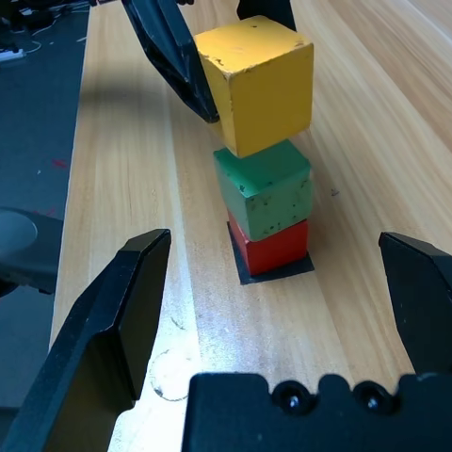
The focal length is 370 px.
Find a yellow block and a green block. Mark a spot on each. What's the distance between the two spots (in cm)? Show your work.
Yellow block: at (256, 61), depth ~ 14.1 cm
Green block: at (265, 185), depth ~ 18.6 cm
Difference in the image plane ~ 4.3 cm
Depth difference = 18.6 - 14.1 = 4.5 cm
Distance = sqrt(difference in the image plane**2 + depth difference**2) = sqrt(4.3**2 + 4.5**2) = 6.2 cm
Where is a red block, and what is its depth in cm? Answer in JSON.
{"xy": [285, 247], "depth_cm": 23.0}
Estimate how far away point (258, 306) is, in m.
0.228
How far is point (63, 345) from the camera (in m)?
0.074
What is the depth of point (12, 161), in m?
1.537
